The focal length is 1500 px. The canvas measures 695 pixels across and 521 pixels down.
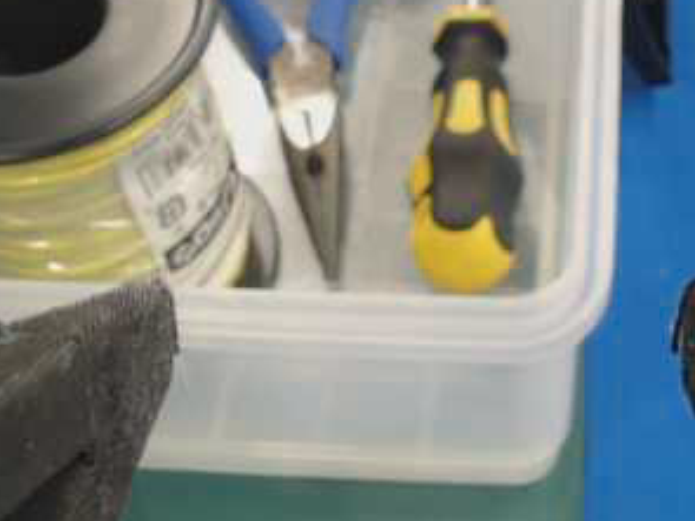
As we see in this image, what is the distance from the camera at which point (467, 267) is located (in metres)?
0.36

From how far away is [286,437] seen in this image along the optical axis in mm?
335

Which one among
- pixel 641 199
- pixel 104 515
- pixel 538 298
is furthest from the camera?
pixel 641 199

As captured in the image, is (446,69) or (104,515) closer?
(104,515)

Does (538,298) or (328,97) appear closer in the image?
(538,298)

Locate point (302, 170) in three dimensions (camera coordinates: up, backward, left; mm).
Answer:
(23, -394, 12)

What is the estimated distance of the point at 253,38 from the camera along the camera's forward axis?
42.6 centimetres

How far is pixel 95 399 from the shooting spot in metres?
0.14

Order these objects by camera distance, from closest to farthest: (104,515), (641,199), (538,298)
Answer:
1. (104,515)
2. (538,298)
3. (641,199)

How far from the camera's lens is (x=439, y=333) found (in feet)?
0.93

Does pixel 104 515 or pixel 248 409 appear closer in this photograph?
pixel 104 515

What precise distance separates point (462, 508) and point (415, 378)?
0.06 m

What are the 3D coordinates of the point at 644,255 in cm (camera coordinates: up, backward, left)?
(0.1, -38.1, -7.6)

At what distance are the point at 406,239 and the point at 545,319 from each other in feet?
0.36

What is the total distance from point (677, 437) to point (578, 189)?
0.272 ft

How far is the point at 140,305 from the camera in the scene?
0.16m

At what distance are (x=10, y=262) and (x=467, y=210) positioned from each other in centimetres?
10.6

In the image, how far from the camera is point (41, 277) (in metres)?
0.34

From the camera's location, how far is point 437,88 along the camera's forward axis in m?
0.40

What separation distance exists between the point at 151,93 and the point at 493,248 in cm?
9.4

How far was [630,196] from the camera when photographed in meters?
0.39

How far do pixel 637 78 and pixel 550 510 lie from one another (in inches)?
5.41

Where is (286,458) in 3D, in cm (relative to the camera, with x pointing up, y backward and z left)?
(-4.6, -34.6, 1.4)
